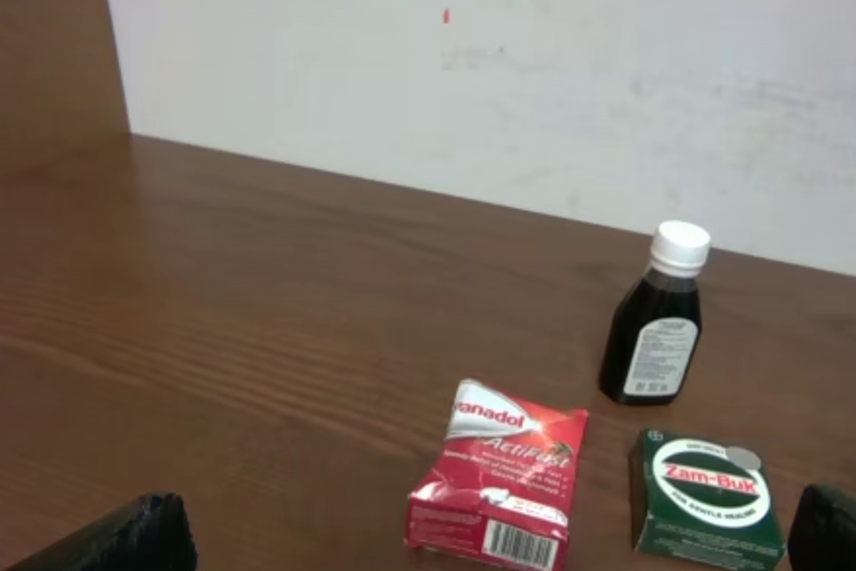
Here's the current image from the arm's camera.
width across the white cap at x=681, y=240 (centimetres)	2.8
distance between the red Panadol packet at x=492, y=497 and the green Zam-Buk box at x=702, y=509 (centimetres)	9.9
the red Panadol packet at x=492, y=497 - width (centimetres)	6.1
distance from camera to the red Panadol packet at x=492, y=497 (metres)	0.267
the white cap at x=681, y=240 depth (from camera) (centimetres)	33.5
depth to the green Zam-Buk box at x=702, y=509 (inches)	11.3
